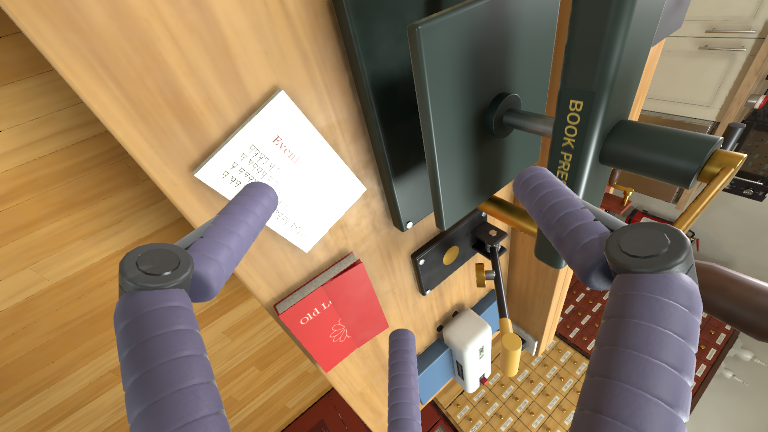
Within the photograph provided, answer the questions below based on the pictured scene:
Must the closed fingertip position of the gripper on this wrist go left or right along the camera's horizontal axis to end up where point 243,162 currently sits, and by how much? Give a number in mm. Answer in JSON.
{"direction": "left", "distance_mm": 132}

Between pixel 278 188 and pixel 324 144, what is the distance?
2.54 inches

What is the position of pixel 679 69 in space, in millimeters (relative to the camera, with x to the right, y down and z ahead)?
(1587, -787, 1624)

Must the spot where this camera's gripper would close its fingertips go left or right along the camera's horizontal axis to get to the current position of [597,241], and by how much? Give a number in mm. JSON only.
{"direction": "right", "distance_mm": 44}

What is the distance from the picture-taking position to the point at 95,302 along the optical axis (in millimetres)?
1027

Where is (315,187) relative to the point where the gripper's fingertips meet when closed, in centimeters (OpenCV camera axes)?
(-8.0, -4.5, 19.8)

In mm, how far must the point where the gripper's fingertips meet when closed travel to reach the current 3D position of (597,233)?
74

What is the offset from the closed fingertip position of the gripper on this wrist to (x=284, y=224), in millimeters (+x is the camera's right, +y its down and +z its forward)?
(-112, -5, 196)

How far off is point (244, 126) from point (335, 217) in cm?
14.3

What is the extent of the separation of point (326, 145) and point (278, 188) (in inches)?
2.59

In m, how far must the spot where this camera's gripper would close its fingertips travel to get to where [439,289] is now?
0.51

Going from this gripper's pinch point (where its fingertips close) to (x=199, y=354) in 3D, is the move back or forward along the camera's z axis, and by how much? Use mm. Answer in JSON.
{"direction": "back", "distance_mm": 68}

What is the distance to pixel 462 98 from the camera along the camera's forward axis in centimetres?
26.9

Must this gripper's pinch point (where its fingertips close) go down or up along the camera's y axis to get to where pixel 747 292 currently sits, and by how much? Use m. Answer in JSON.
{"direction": "down", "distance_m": 0.018}

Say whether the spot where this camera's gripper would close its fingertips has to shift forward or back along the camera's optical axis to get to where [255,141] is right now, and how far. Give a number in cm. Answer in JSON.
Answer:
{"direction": "forward", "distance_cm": 14.2}

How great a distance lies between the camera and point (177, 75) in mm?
226

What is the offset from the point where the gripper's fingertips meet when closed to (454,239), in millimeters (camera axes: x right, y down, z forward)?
(118, 27, 398)

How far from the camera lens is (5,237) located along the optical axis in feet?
2.72

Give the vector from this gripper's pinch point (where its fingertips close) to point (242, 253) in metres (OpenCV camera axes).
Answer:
(-0.047, -0.003, -0.040)

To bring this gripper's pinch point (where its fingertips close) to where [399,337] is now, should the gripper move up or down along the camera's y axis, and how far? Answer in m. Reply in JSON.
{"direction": "down", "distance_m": 0.047}
